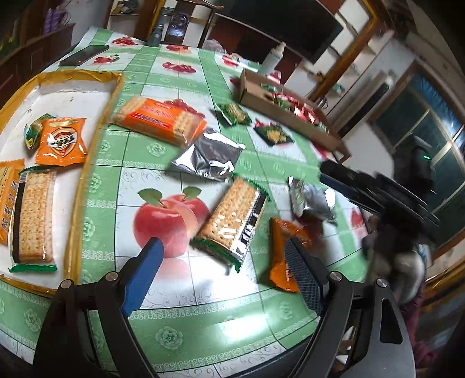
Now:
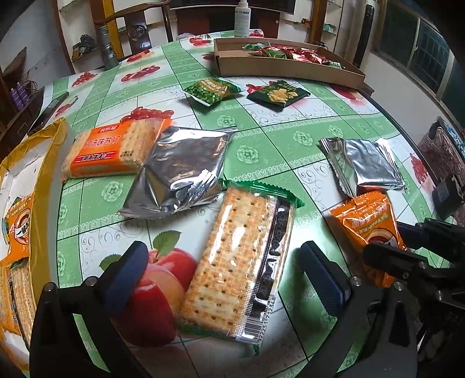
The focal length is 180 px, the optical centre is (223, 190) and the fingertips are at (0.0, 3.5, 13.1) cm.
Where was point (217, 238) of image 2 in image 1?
[229, 198]
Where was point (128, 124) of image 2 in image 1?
[179, 110]
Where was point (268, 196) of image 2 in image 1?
[256, 188]
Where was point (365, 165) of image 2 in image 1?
[312, 200]
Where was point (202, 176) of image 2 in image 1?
[226, 164]
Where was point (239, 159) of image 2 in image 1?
[240, 164]
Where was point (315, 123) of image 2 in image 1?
[289, 163]
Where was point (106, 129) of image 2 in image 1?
[161, 105]
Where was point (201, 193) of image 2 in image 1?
[223, 173]
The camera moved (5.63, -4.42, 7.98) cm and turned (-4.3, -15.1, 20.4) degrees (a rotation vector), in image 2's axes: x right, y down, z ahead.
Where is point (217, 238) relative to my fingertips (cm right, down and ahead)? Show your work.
Same point in image 1: (229, 198)
Lens distortion: small
With the camera's turn undone = (229, 198) rotated by (4.3, 15.1, -20.4) degrees = (277, 173)
Shift in y = 173 − 238 = -65 px
Pixels from centre = 173 − 190 = -17 px
Depth = (focal length × move down − pixels from centre × move ahead) ÷ shift = (180 × (-4.42) − (-17) × 7.98) ÷ (-65) = (-795.6 − (-135.66)) ÷ (-65) = -659.94 ÷ (-65) = 10.2 cm
Right of the camera = (x − centre x) × depth ÷ focal length = (217 − 223) × 10.2 ÷ 180 = -0.3 cm
Down from the camera = (y − centre y) × depth ÷ focal length = (238 − 190) × 10.2 ÷ 180 = 2.7 cm
From the fingertips = (right, down, depth) − fingertips = (-0.3, 2.7, 10.2) − (0.0, 3.5, 13.1) = (-0.3, -0.8, -2.9) cm
Would the fingertips close on that exact spot? maybe
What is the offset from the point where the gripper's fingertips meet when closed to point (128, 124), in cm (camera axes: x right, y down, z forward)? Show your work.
Same point in image 1: (179, 110)
Lens distortion: too large to triangulate
Depth by eye ≈ 15.4 cm
Right of the camera ≈ -9.6 cm
Down from the camera ≈ -6.7 cm
From the fingertips = (right, down, depth) − fingertips = (-9.6, -6.7, 15.4) − (0.0, 3.5, 13.1) = (-9.6, -10.2, 2.3) cm
Would the fingertips close on that exact spot? no
